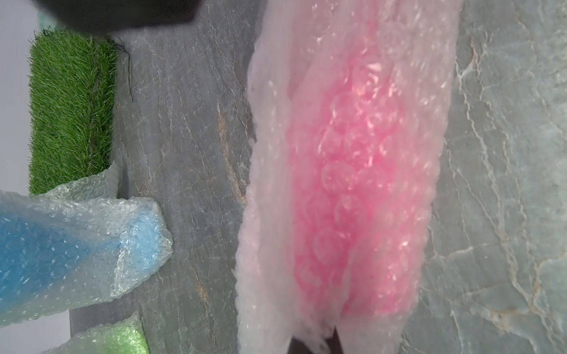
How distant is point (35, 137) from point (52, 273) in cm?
29.1

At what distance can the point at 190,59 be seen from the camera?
0.288 meters

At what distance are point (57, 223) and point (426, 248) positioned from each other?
312 mm

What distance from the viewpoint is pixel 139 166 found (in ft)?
1.120

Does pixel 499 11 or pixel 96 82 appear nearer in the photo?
pixel 499 11

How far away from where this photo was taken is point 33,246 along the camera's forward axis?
0.223 m

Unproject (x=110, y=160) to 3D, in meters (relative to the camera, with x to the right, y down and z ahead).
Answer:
(-0.245, -0.021, 0.386)

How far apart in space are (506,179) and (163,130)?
329 mm

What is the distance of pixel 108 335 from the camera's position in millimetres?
319

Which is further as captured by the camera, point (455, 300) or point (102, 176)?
point (102, 176)

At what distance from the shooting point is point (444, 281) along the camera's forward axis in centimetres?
14.3

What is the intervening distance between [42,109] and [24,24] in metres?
0.211

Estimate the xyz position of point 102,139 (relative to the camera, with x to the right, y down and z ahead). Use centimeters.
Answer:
(-24.8, -4.8, 37.6)

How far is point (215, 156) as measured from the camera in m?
0.263

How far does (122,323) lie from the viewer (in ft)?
1.090

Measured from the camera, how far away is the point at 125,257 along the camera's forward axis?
296 mm

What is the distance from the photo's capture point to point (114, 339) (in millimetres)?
316

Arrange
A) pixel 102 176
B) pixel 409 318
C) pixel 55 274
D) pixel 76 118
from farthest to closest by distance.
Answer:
pixel 76 118, pixel 102 176, pixel 55 274, pixel 409 318

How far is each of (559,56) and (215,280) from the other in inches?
11.82

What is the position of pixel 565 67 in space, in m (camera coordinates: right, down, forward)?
(0.146, -0.053, 0.115)

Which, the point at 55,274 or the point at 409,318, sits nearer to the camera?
the point at 409,318

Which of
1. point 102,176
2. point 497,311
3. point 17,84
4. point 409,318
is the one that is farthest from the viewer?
point 17,84

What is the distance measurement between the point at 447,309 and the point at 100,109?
0.448m
